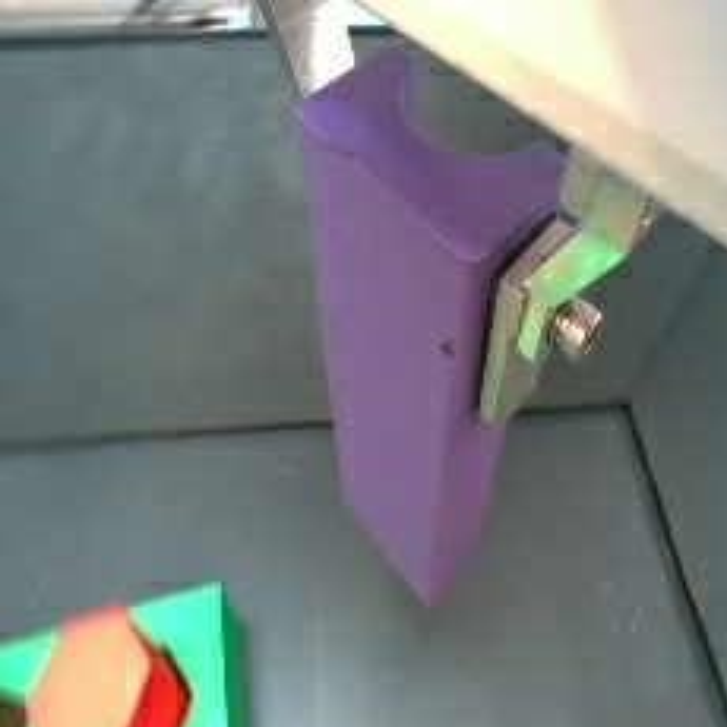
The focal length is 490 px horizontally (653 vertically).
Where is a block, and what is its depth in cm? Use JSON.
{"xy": [105, 706], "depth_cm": 20.5}
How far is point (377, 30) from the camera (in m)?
0.348
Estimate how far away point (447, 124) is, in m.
0.352
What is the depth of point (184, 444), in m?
0.381
